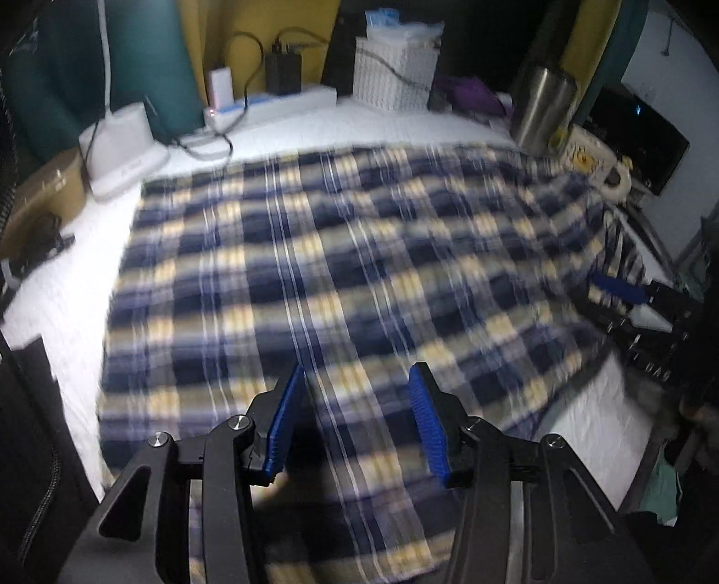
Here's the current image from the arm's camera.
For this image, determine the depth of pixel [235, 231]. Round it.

Close to 16 centimetres.

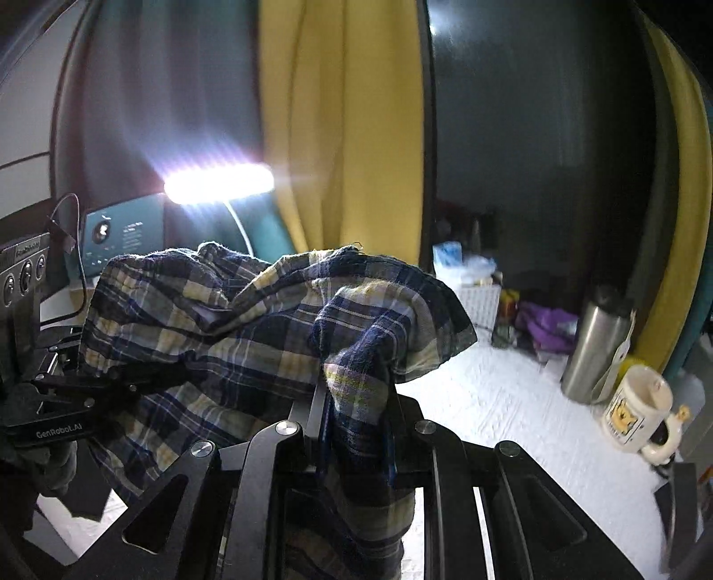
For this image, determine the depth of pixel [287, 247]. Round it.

Close to 47 centimetres.

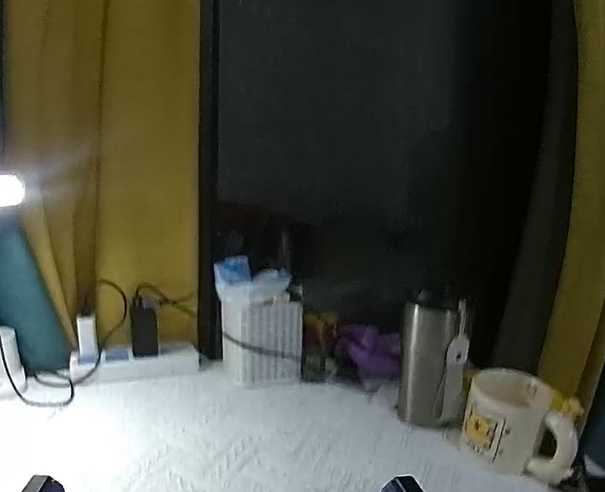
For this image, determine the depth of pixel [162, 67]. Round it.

Close to 57 centimetres.

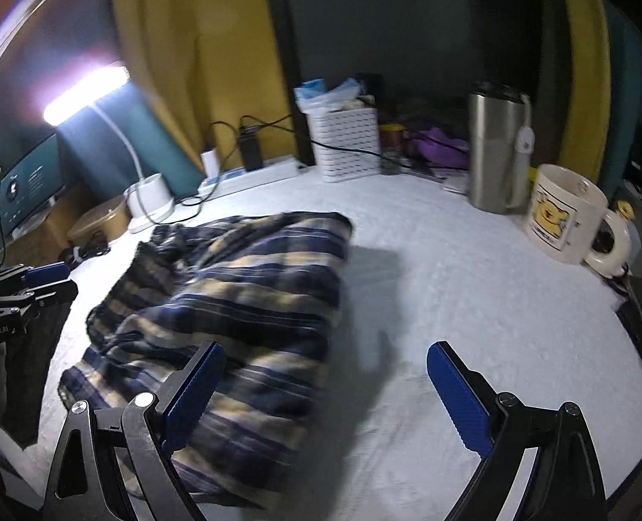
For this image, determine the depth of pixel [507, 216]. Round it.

Close to 27 centimetres.

